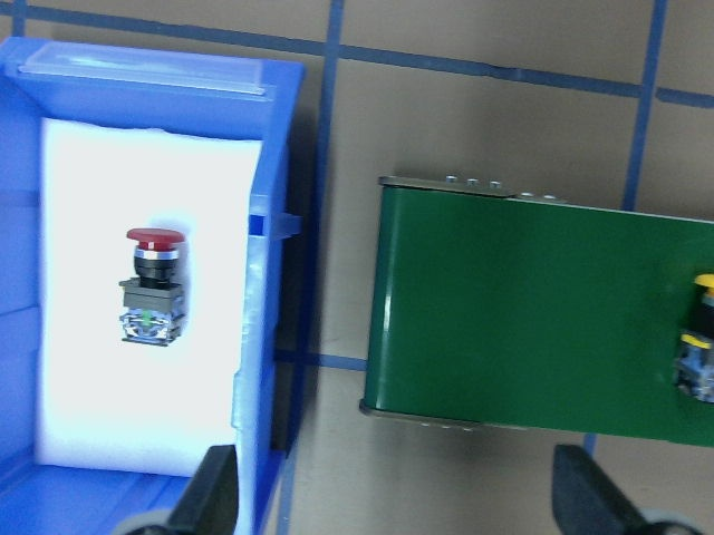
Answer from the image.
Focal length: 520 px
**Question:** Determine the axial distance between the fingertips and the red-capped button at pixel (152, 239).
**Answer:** 18.8 centimeters or so.

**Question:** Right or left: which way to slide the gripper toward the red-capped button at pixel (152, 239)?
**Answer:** I'd say left.

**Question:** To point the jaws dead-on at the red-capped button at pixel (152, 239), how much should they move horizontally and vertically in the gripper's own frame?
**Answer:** It's 15.1 centimeters to the left and 5.7 centimeters up.

